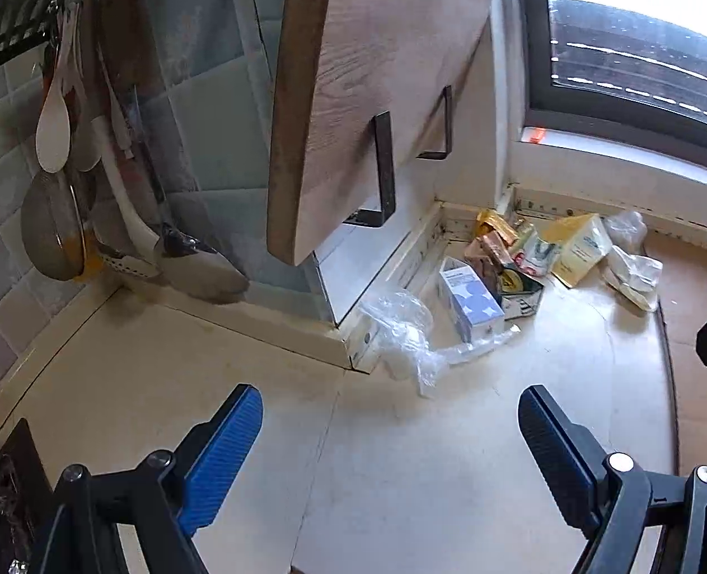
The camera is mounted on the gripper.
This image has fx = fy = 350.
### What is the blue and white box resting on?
The pale counter.

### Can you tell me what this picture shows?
It shows a pale kitchen counter seen past two gripper fingers, with hanging utensils on the left and a cluster of small packages in the far corner.

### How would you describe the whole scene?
This is a corner of a kitchen with a light-coloured counter, a tiled wall and a dark-framed window at the upper right. Ladles and spoons hang on the left, a wood-look panel with dark handles juts in at the top, and small packets and clear plastic are gathered in the corner. Two dark gripper fingers reach in from the bottom.

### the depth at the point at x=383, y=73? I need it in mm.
about 165 millimetres

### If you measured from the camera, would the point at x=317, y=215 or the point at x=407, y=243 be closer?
the point at x=317, y=215

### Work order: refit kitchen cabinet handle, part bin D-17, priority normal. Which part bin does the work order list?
The work order lists part bin D-17.

